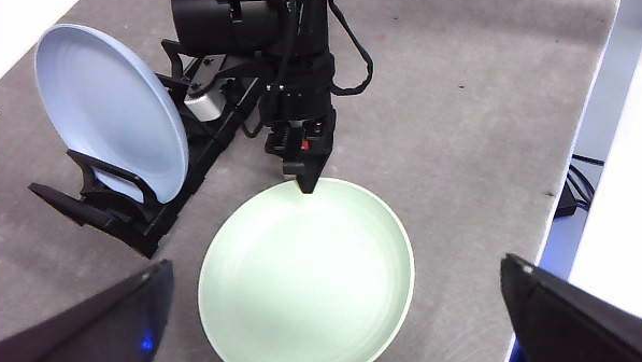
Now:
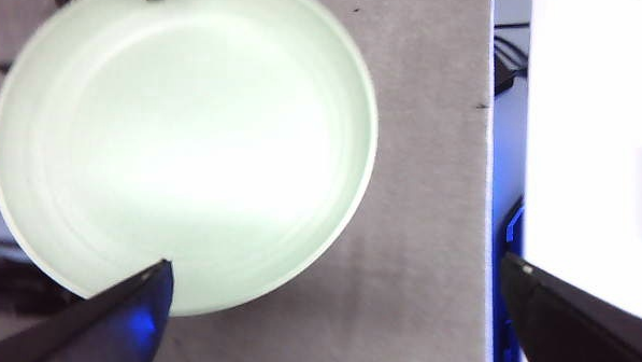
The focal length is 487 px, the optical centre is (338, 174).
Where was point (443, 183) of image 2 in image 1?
[496, 247]
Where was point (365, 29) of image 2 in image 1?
[464, 102]
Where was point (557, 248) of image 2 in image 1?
hidden
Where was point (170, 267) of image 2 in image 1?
on the gripper
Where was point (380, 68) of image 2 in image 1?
[468, 136]
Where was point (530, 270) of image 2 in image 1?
on the gripper
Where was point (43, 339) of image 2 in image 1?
on the gripper
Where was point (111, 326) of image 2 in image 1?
on the gripper
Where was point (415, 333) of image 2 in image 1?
out of view
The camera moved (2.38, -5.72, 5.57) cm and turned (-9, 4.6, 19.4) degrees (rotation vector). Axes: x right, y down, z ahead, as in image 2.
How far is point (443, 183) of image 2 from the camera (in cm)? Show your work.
Same point in image 1: (496, 247)
Lens distortion: small
With the camera's turn undone = (496, 247) rotated by (9, -4.6, -19.4) degrees = (456, 122)
Parallax in y = 122 - 183 = -61 px
Pixels from centre = 122 - 174 = -52 px
Depth = (focal length * move down - pixels from centre * move ahead) / parallax = (487 * (-5.72) - (-52) * 5.57) / (-61) = (-2785.64 - (-289.64)) / (-61) = -2496 / (-61) = 40.9 cm
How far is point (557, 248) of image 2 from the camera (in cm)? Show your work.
Same point in image 1: hidden, so can't triangulate
Depth by eye ≈ 36.8 cm
